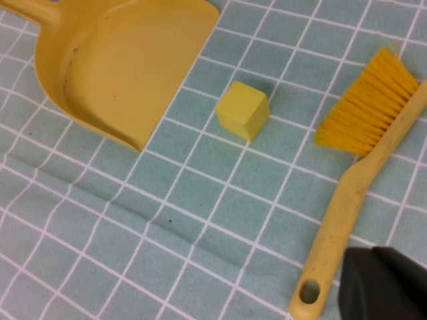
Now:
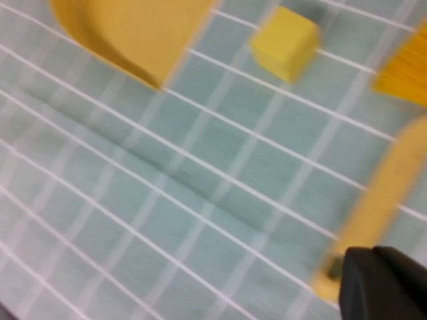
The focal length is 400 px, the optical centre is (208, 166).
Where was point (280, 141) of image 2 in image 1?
[247, 187]
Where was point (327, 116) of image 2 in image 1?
[283, 166]
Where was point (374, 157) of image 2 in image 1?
[323, 197]
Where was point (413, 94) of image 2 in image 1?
[347, 145]
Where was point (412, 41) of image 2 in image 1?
[342, 106]
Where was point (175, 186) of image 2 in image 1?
[158, 232]
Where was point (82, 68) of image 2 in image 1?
[67, 135]
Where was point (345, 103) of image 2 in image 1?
[295, 155]
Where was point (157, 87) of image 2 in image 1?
[138, 148]
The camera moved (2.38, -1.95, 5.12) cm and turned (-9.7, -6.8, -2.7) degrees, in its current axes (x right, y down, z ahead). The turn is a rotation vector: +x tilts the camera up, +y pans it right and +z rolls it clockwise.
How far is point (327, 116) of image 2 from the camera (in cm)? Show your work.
In image 1: (283, 166)
Lens distortion: small
With the camera's turn undone = (283, 166) rotated by (9.7, 6.8, 2.7) degrees = (337, 101)
Parallax in y = 101 - 116 = -15 px
Pixels from centre = 101 - 166 = -65 px
Depth = (focal length * move down - pixels from centre * move ahead) / parallax = (400 * (-1.95) - (-65) * 5.12) / (-15) = (-780 - (-332.8)) / (-15) = -447.2 / (-15) = 29.8 cm
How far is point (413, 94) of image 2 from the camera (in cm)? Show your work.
In image 1: (347, 145)
Lens distortion: small
With the camera's turn undone = (347, 145) rotated by (9.7, 6.8, 2.7) degrees = (409, 81)
Parallax in y = 81 - 94 = -13 px
Pixels from centre = 81 - 166 = -85 px
Depth = (focal length * move down - pixels from centre * move ahead) / parallax = (400 * (-1.95) - (-85) * 5.12) / (-13) = (-780 - (-435.2)) / (-13) = -344.8 / (-13) = 26.5 cm
